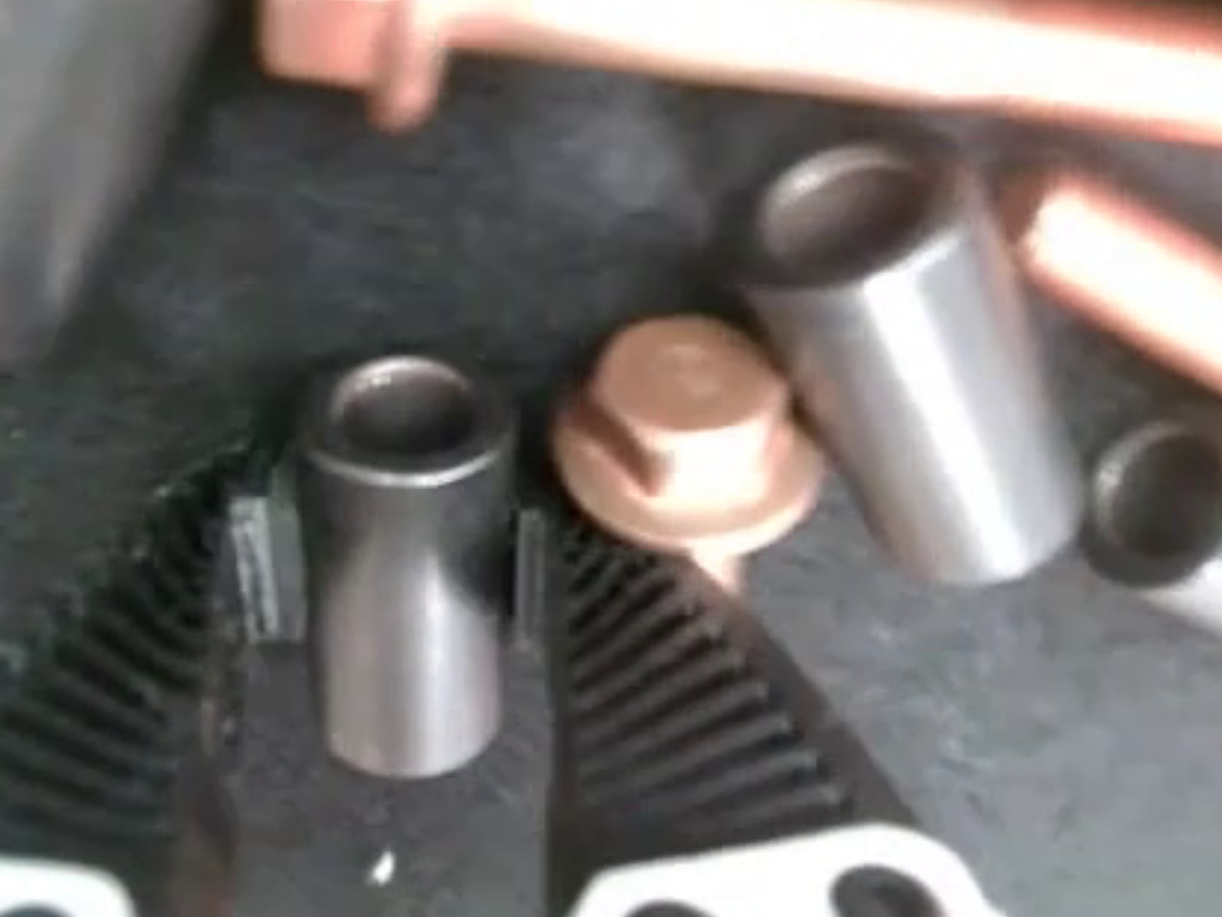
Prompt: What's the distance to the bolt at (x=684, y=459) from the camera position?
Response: 106 millimetres.

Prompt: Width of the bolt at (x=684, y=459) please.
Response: 20 millimetres.

